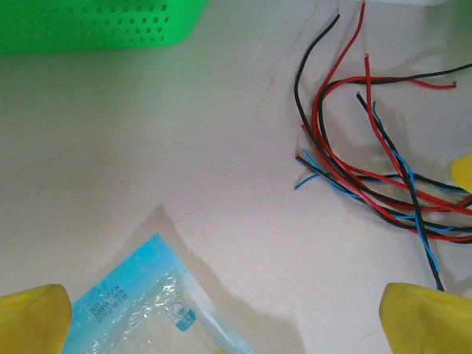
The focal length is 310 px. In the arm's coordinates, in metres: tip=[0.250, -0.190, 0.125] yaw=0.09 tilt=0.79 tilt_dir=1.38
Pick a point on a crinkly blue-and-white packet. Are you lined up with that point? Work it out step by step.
Crinkly blue-and-white packet: pixel (148, 321)
Going straight down, the gripper lands at: (178, 291)
Gap right in the image ≈ -0.018 m
Gap up in the image ≈ -0.016 m
Image right, in the arm's axes = (cos(yaw), sin(yaw)) = (cos(0.09), sin(0.09)) = (0.996, 0.090)
Image up, in the arm's axes = (-sin(yaw), cos(yaw)) = (-0.090, 0.996)
Move = gap right × image right + gap up × image up = -0.018 × (0.996, 0.090) + (-0.016) × (-0.090, 0.996) = (-0.016, -0.018) m
Goal = tip + move = (0.250, -0.190) + (-0.016, -0.018) = (0.234, -0.208) m
Length of the move = √((-0.016)² + (-0.018)²) = 0.024 m
Lined up (within 0.02 m)? 0.024 ≥ 0.02, so no
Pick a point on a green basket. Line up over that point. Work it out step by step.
Green basket: pixel (3, 23)
Going straight down, the gripper lands at: (178, 291)
Gap right in the image ≈ -0.102 m
Gap up in the image ≈ 0.137 m
Image right, in the arm's axes = (cos(yaw), sin(yaw)) = (cos(0.09), sin(0.09)) = (0.996, 0.090)
Image up, in the arm's axes = (-sin(yaw), cos(yaw)) = (-0.090, 0.996)
Move = gap right × image right + gap up × image up = -0.102 × (0.996, 0.090) + 0.137 × (-0.090, 0.996) = (-0.114, 0.127) m
Goal = tip + move = (0.250, -0.190) + (-0.114, 0.127) = (0.136, -0.063) m
Length of the move = √((-0.114)² + 0.127²) = 0.171 m
Lined up already (within 0.02 m)? 0.171 ≥ 0.02, so no
